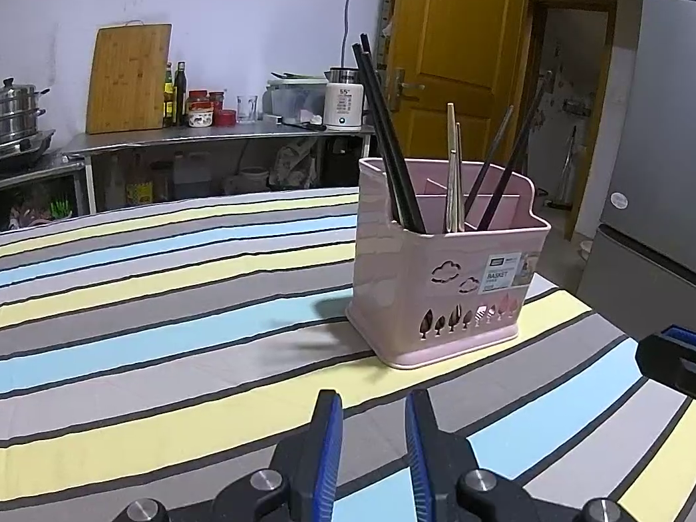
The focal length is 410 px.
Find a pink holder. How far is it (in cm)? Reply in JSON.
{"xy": [435, 297], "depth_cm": 29.8}
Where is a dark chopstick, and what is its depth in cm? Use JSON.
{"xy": [487, 216], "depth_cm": 29.9}
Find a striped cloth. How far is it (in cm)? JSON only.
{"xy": [95, 363], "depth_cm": 26.5}
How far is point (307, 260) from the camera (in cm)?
46.3
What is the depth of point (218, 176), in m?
1.58
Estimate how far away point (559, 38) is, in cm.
293.5
